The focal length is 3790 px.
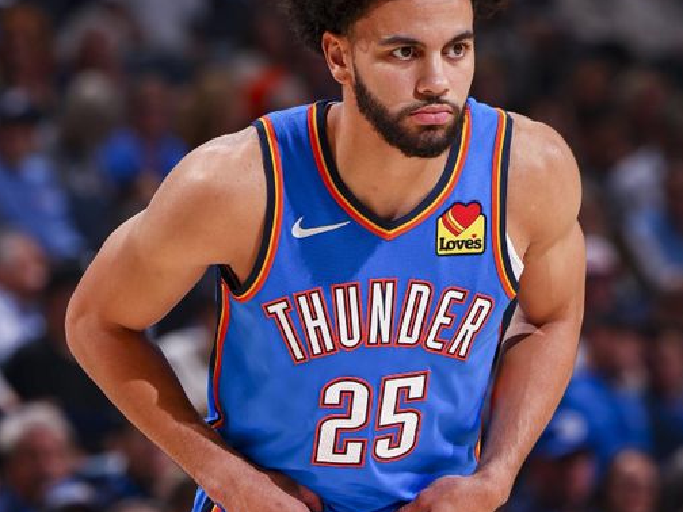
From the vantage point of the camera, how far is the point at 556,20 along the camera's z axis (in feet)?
83.8

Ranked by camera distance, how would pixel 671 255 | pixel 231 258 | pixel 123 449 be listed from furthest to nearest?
pixel 671 255, pixel 123 449, pixel 231 258

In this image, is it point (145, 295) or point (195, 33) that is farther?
point (195, 33)

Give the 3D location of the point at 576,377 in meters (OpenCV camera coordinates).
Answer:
(1.09, 0.56, 17.59)

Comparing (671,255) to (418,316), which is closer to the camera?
(418,316)

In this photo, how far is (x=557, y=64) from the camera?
80.6ft

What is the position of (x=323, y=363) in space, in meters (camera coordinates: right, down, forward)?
(-0.04, 0.21, 7.30)

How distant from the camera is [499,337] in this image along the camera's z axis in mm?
7674

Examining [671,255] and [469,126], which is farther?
[671,255]

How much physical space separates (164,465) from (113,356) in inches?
291

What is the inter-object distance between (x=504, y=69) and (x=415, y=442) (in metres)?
16.1

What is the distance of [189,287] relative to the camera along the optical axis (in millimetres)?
7461

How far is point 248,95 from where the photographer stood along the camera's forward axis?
66.9 ft

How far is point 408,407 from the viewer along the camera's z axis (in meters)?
7.37

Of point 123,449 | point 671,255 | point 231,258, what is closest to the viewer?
point 231,258

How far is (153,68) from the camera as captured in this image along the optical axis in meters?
22.5

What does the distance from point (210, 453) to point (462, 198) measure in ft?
2.32

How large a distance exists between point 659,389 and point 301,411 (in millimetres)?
11510

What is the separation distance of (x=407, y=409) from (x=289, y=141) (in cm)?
58

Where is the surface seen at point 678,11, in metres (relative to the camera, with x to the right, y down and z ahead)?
(2.36, -1.72, 26.60)

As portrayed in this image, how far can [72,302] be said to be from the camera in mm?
7567

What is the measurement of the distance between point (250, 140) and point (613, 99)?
54.5 feet

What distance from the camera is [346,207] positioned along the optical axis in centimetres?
738
